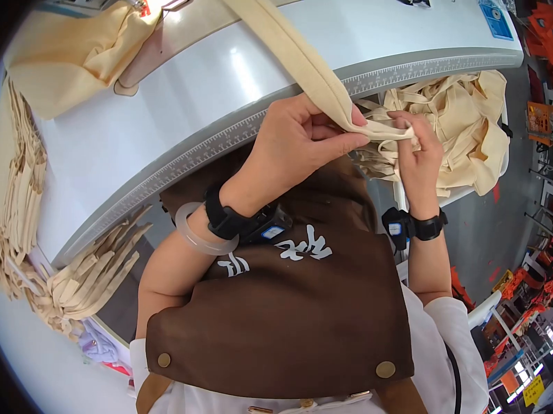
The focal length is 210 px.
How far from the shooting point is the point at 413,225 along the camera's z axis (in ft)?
0.857

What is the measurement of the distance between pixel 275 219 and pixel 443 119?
0.648 m

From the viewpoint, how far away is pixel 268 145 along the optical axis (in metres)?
0.167

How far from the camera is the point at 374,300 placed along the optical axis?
149 mm

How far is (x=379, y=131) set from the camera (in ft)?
0.569

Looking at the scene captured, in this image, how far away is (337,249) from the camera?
0.210 metres

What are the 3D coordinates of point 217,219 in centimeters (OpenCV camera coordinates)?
(-5.6, 1.2, 19.7)

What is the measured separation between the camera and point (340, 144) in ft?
0.559

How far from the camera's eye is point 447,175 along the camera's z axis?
0.514 meters

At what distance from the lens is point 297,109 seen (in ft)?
0.512

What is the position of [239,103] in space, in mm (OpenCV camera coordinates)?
(-38, -101, 190)

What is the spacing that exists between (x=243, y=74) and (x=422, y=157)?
219 millimetres

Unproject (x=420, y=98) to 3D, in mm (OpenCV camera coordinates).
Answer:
(382, -296, 421)

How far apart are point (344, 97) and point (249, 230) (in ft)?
0.530

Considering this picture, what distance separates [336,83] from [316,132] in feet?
0.229

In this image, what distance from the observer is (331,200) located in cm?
34.6

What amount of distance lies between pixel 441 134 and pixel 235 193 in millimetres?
679
